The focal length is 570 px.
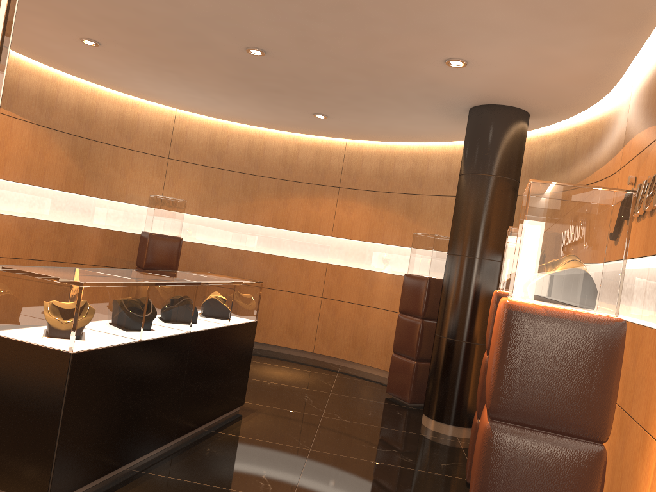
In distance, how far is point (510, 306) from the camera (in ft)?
7.50

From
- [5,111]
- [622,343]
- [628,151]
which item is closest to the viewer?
[622,343]

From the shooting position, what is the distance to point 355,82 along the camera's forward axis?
5.67 metres

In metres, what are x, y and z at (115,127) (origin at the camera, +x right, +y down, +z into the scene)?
(-2.91, -1.63, 7.79)

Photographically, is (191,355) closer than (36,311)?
No

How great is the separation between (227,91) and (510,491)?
5.67 meters

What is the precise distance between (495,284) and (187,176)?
4.84m

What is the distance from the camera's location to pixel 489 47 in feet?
14.1

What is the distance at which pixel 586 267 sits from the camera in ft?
7.37

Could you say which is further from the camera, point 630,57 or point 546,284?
point 630,57

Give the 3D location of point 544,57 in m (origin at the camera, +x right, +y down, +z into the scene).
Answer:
(1.65, -1.44, 4.32)

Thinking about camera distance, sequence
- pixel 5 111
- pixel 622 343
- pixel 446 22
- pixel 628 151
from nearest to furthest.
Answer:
pixel 622 343 < pixel 446 22 < pixel 628 151 < pixel 5 111

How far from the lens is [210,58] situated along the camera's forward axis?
5.63m

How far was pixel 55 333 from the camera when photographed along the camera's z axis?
9.86ft

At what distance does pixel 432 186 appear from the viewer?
777 centimetres

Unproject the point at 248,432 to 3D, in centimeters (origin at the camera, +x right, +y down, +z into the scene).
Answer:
(-66, 156, 476)

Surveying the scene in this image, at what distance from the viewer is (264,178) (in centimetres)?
864

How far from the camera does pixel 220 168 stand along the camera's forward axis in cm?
853

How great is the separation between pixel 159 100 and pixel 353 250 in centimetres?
344

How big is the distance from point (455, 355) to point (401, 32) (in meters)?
3.09

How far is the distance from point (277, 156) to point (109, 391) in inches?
228

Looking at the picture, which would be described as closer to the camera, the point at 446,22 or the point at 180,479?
the point at 180,479

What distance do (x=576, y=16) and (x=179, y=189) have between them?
6.07 meters
